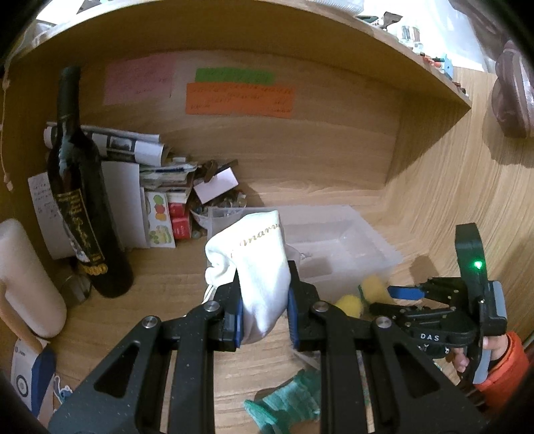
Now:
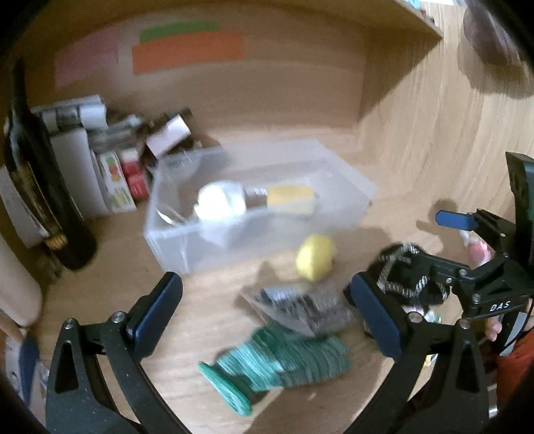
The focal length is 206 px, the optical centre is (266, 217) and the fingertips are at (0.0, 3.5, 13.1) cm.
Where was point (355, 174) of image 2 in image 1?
[379, 236]
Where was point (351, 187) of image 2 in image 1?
[375, 248]
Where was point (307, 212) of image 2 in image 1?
[337, 270]
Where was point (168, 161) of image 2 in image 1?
[215, 210]
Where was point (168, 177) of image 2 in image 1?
[212, 225]
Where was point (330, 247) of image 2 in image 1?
[358, 305]
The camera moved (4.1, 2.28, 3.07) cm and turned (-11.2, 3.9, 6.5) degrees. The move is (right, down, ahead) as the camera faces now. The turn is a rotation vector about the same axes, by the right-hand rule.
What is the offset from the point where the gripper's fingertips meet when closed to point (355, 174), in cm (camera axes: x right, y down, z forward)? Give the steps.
In image 1: (379, 236)
Lens distortion: too large to triangulate
Depth ≈ 26.3 cm
Right of the camera ≈ 12.3 cm
Down from the camera ≈ -6.0 cm
From the fingertips = (right, down, depth) - fingertips = (12.3, -6.0, 26.3) - (0.0, 3.5, 13.1) = (12.3, -9.5, 13.2) cm
Between the fingers? no
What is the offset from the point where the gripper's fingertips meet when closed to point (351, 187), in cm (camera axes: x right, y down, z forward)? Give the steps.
In image 1: (375, 248)
Lens distortion: too large to triangulate
Depth ≈ 27.2 cm
Right of the camera ≈ 12.1 cm
Down from the camera ≈ -4.2 cm
From the fingertips = (right, down, depth) - fingertips = (12.1, -4.2, 27.2) - (0.0, 3.5, 13.1) = (12.1, -7.7, 14.1) cm
Between the fingers? no
